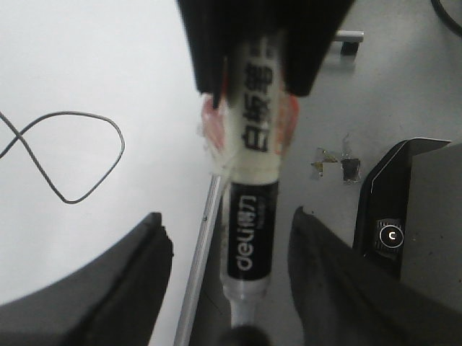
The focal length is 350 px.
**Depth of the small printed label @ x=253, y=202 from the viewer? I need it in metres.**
Its depth is about 0.091 m.

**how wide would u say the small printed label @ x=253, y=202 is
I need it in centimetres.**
About 1.2 cm.

